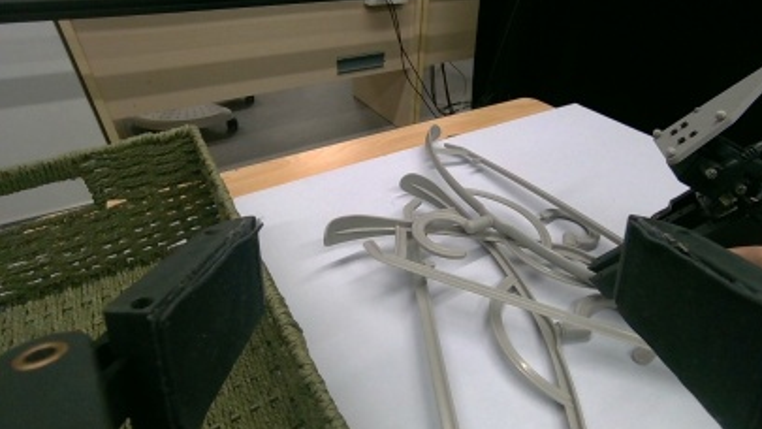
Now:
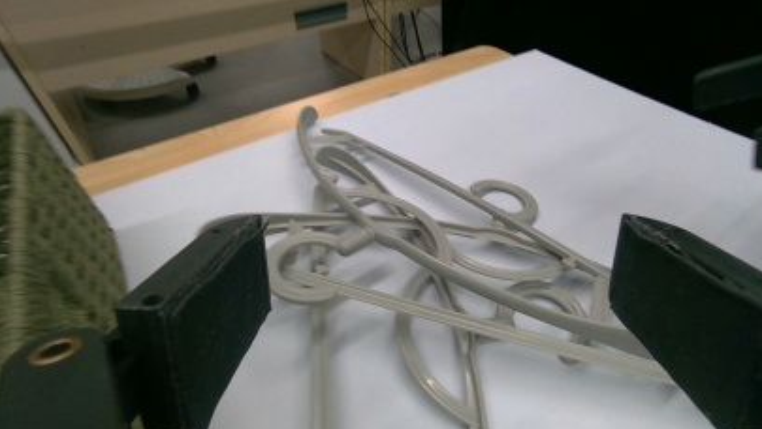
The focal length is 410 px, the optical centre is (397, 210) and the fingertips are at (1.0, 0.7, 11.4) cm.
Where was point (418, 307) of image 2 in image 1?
[513, 298]
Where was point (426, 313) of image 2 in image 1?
[519, 303]
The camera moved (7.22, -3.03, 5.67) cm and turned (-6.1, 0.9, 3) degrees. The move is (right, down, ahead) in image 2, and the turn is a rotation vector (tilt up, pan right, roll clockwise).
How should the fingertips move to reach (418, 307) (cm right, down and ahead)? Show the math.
Match in image 1: (513, 298)
Lens distortion: small
Corrected for the turn = (513, 298) rotated by (6.1, -0.9, -3) degrees = (507, 247)
Parallax in x = 507 − 418 = 89 px
Pixels from centre = 507 − 397 = 110 px
Depth = (focal length × move right − pixels from centre × move ahead) ÷ parallax = (410 × 7.22 − 110 × 5.67) ÷ 89 = (2960.2 − 623.7) ÷ 89 = 2336.5 ÷ 89 = 26.3 cm
Right of the camera = (x − centre x) × depth ÷ focal length = (418 − 397) × 26.3 ÷ 410 = 1.3 cm
Down from the camera = (y − centre y) × depth ÷ focal length = (307 − 210) × 26.3 ÷ 410 = 6.2 cm
From the fingertips = (right, down, depth) − fingertips = (1.3, 6.2, 26.3) − (1.0, 0.7, 11.4) = (0.3, 5.5, 14.9) cm
Between the fingers? no
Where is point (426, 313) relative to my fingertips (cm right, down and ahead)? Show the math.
Match in image 1: (519, 303)
Lens distortion: small
Corrected for the turn = (519, 303) rotated by (6.1, -0.9, -3) degrees = (513, 252)
Parallax in x = 513 − 426 = 87 px
Pixels from centre = 513 − 397 = 116 px
Depth = (focal length × move right − pixels from centre × move ahead) ÷ parallax = (410 × 7.22 − 116 × 5.67) ÷ 87 = (2960.2 − 657.72) ÷ 87 = 2302.48 ÷ 87 = 26.5 cm
Right of the camera = (x − centre x) × depth ÷ focal length = (426 − 397) × 26.5 ÷ 410 = 1.9 cm
Down from the camera = (y − centre y) × depth ÷ focal length = (313 − 210) × 26.5 ÷ 410 = 6.7 cm
From the fingertips = (right, down, depth) − fingertips = (1.9, 6.7, 26.5) − (1.0, 0.7, 11.4) = (0.9, 6.0, 15.1) cm
Between the fingers? no
